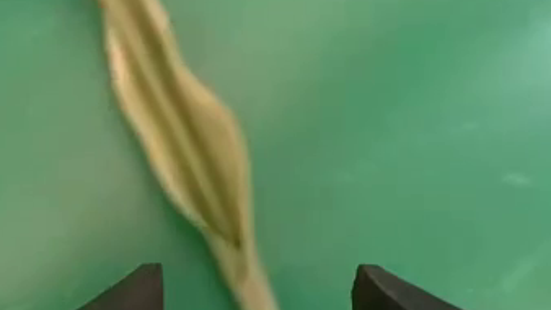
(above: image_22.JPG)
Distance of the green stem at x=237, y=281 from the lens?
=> 0.138 m, roughly.
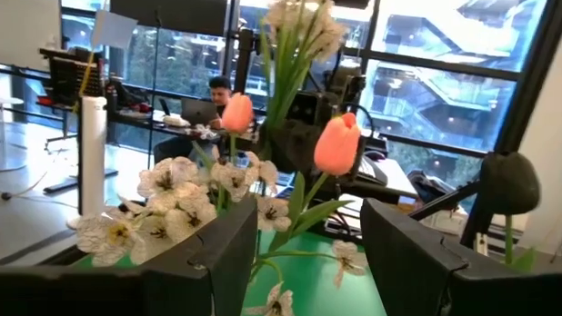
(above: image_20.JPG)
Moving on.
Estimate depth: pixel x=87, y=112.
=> It's roughly 2.028 m from the lens.
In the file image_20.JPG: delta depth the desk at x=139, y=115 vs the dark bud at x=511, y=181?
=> That's about 2.125 m.
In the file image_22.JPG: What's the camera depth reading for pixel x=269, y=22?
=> Roughly 0.161 m.
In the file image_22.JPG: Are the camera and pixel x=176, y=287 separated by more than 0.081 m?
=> yes
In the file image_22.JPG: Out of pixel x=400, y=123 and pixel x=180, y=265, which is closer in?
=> That would be pixel x=180, y=265.
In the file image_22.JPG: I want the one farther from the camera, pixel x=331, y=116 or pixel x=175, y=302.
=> Pixel x=331, y=116 is farther.
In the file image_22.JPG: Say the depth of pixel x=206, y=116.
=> Pixel x=206, y=116 sits about 0.144 m away.
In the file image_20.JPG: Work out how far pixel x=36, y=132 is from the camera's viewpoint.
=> 3.677 m.
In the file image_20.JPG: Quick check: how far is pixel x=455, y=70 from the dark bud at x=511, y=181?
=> It comes to 3.536 m.
